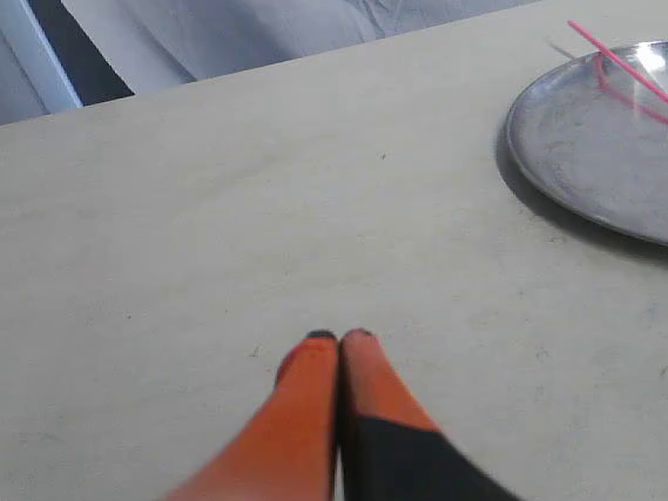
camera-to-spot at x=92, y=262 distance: 17 inches
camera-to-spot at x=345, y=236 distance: 16 inches
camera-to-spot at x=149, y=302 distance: 15 inches
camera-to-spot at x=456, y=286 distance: 14 inches
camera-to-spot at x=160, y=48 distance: 32 inches
